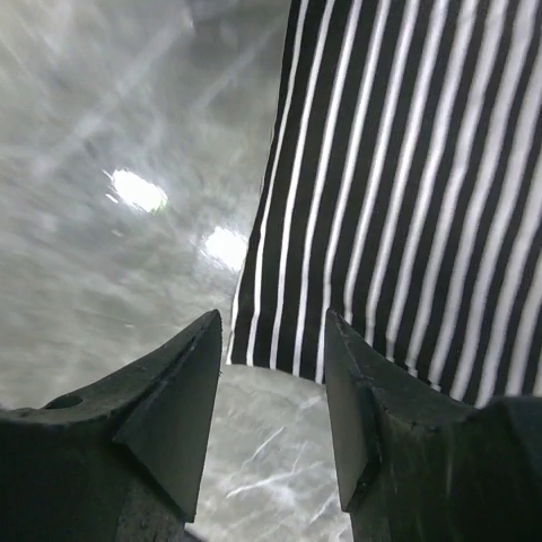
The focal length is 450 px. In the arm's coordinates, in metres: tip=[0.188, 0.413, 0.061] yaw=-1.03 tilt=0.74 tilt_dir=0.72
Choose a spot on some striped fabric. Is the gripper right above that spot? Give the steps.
Striped fabric: at (449, 200)
Where the gripper would land: (293, 294)
Gap right in the image ≈ 0.063 m
Gap up in the image ≈ 0.041 m
Image right, in the arm's axes = (cos(yaw), sin(yaw)) = (cos(-1.03), sin(-1.03)) = (0.515, -0.857)
Image up, in the arm's axes = (-sin(yaw), cos(yaw)) = (0.857, 0.515)
Move = gap right × image right + gap up × image up = 0.063 × (0.515, -0.857) + 0.041 × (0.857, 0.515) = (0.068, -0.033) m
Target = tip + move = (0.188, 0.413) + (0.068, -0.033) = (0.256, 0.380) m
Length of the move = √(0.068² + (-0.033)²) = 0.076 m
Lined up (within 0.02 m)? 0.076 ≥ 0.02, so no
